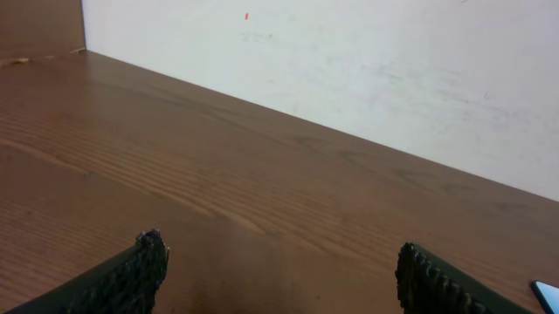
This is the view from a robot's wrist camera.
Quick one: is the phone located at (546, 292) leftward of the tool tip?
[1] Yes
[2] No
[2]
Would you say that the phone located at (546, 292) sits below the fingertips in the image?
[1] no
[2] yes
[2]
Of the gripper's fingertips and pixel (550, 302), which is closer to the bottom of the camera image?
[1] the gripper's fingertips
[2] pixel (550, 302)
[2]
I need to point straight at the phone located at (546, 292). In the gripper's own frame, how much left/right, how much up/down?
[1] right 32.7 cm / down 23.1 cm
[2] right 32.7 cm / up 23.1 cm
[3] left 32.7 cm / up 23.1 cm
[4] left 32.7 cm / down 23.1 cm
[1]
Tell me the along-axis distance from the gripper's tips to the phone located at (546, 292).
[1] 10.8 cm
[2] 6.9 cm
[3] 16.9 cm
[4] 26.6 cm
[3]
